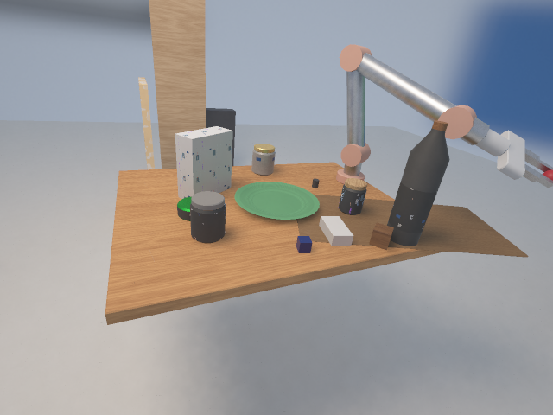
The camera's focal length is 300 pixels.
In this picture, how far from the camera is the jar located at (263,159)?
1.088 meters.
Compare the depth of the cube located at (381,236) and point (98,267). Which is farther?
Point (98,267).
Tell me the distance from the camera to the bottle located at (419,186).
0.708 meters.
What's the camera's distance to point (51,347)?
1.222 meters.
